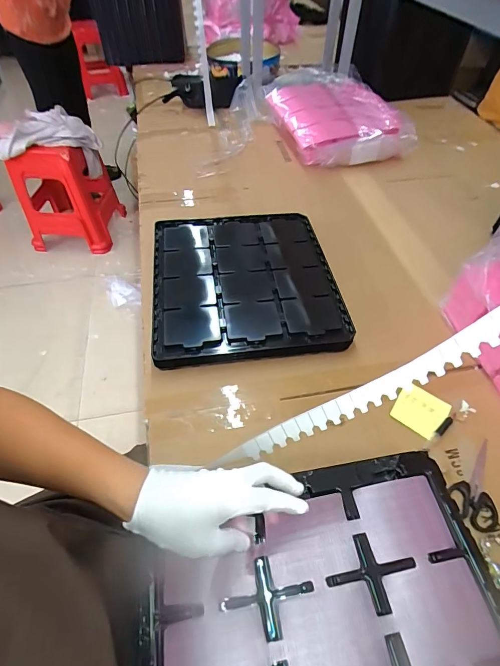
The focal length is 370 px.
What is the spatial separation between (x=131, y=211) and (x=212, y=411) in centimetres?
171.4

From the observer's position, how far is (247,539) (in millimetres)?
363

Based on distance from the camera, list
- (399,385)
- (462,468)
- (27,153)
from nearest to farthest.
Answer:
(399,385) → (462,468) → (27,153)

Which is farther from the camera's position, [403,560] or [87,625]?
[403,560]

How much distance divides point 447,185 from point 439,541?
931mm

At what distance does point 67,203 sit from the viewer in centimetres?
181.9

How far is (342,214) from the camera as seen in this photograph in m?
1.060

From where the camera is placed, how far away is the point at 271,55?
4.512 feet

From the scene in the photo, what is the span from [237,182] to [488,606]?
939mm

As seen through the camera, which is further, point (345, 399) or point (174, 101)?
point (174, 101)

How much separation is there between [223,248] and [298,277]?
0.557 ft

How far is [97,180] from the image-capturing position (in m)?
1.717

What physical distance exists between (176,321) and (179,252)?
184mm

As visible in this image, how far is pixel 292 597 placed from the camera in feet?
1.149

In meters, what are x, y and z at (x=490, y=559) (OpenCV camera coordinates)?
(0.292, 0.275, 0.444)

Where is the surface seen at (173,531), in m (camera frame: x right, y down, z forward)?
(-0.068, 0.176, 0.324)

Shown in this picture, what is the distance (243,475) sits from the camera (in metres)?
0.357

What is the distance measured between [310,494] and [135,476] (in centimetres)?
18.6

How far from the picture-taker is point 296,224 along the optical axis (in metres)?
0.826

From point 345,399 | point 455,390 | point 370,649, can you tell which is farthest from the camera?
point 455,390

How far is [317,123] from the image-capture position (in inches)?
38.78

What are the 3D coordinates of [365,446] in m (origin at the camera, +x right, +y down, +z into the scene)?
(0.174, 0.170, 0.549)
